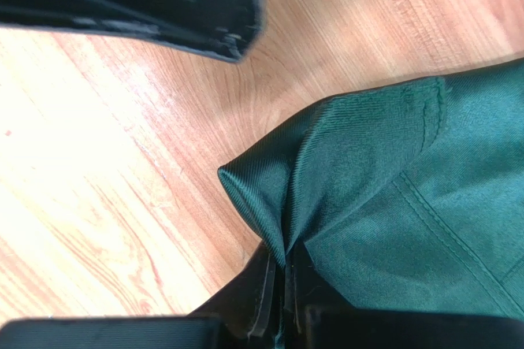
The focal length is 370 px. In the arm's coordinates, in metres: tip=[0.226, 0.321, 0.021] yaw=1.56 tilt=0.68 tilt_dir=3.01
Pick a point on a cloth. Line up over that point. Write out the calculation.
Cloth: pixel (457, 185)
Going straight down, the gripper lands at: (276, 242)
Error right in the image ≈ 0.077 m
Error up in the image ≈ 0.024 m
Image right, in the arm's axes = (cos(yaw), sin(yaw)) = (cos(1.56), sin(1.56)) = (0.011, 1.000)
Image up, in the arm's axes = (-sin(yaw), cos(yaw)) = (-1.000, 0.011)
Move = error right × image right + error up × image up = 0.077 × (0.011, 1.000) + 0.024 × (-1.000, 0.011) = (-0.023, 0.077) m
Goal = tip + move = (0.226, 0.321) + (-0.023, 0.077) = (0.203, 0.398) m
Distance to move = √((-0.023)² + 0.077²) = 0.080 m
Lined up before the move (within 0.02 m)? 0.080 ≥ 0.02, so no
